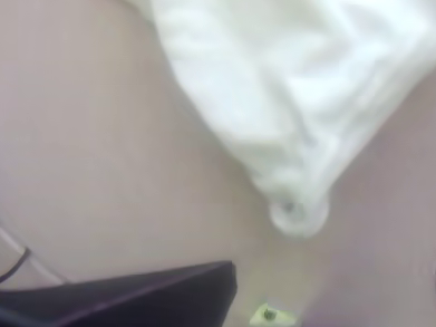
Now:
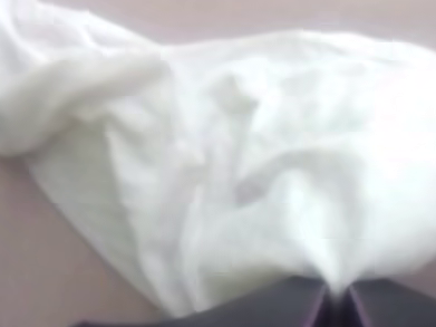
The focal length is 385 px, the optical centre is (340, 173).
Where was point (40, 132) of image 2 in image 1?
out of view
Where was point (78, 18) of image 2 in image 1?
out of view
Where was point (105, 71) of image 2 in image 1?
out of view
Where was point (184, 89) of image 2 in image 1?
out of view
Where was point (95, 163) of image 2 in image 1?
out of view
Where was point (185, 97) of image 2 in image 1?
out of view
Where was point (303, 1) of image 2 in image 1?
out of view
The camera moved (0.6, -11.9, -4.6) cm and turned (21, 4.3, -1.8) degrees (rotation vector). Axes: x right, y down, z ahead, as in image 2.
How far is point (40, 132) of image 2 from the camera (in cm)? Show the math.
Match in image 1: out of view, so can't triangulate
Depth ≈ 20.4 cm
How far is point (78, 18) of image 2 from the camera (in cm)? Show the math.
Match in image 1: out of view, so can't triangulate
Depth ≈ 22.0 cm
